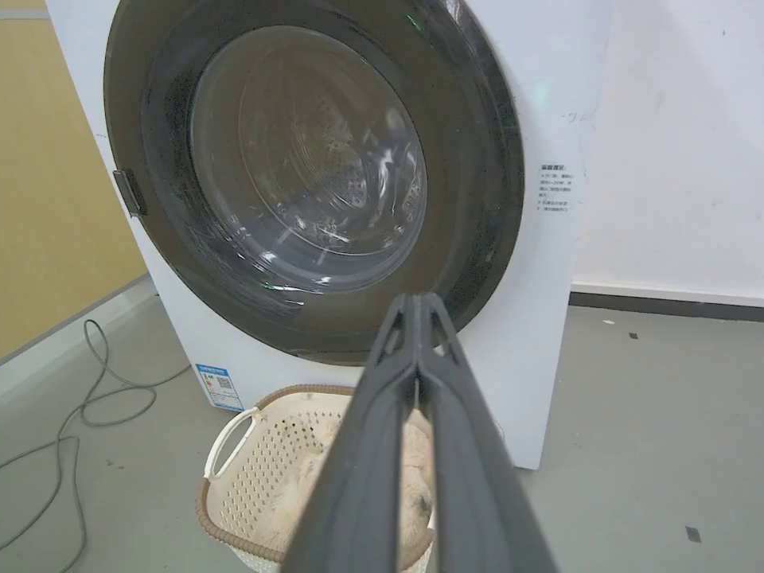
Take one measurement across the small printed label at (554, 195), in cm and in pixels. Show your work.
Real span ≈ 4.8 cm
Endpoints: (553, 213), (558, 163)
Span in pixels = √((558 − 553)² + (213 − 163)²) = 50 px
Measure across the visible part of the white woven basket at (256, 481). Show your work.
Real span ≈ 23.2 cm
Endpoints: (229, 546), (296, 386)
Span in pixels = √((296 − 229)² + (546 − 386)²) = 173 px
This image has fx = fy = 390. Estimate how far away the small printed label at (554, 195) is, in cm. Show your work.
Distance from the camera = focal length × real span ÷ span in pixels = 390 × 4.8 ÷ 50 = 37.4 cm
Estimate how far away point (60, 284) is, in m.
0.971
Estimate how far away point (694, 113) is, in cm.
73.3
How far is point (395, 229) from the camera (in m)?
0.486
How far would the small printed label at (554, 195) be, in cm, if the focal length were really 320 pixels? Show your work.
Distance from the camera = focal length × real span ÷ span in pixels = 320 × 4.8 ÷ 50 = 30.7 cm
